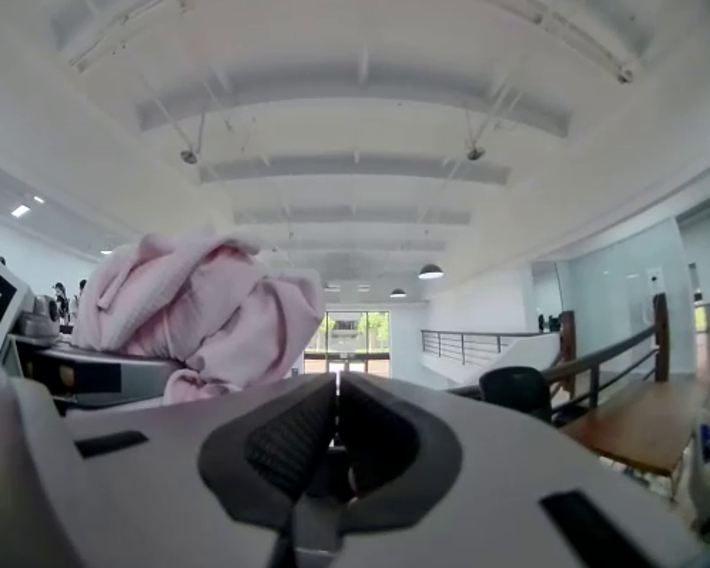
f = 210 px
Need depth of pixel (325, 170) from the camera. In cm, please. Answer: Around 304.1 centimetres.
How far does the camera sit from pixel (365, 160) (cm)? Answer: Pixel (365, 160) sits about 305.4 centimetres away.
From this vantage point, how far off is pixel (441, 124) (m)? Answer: It's roughly 2.271 metres from the lens.
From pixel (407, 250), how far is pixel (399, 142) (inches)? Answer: Roughly 123.6 inches.
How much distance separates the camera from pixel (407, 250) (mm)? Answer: The camera is 5487 millimetres from pixel (407, 250).
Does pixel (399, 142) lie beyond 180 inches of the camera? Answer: No.
